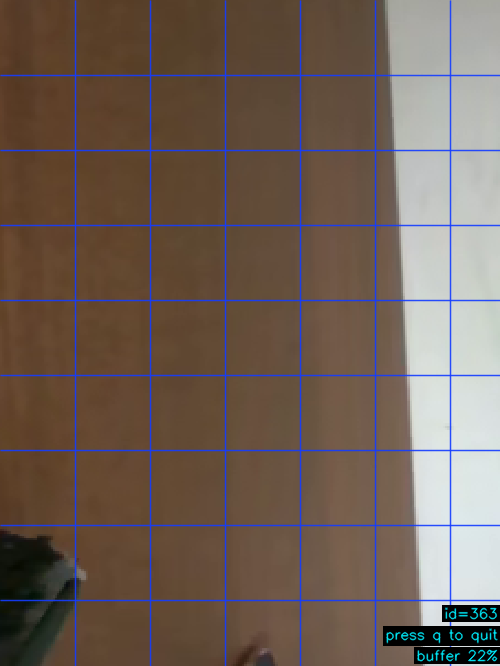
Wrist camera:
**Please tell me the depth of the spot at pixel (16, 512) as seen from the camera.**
29.5 cm

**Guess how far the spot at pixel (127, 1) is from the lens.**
33.3 cm

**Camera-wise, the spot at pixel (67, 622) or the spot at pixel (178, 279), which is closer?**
The spot at pixel (67, 622)

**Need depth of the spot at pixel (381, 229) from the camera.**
57.2 cm

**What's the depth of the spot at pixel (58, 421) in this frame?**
30.9 cm

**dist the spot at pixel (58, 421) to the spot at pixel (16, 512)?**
3.7 cm

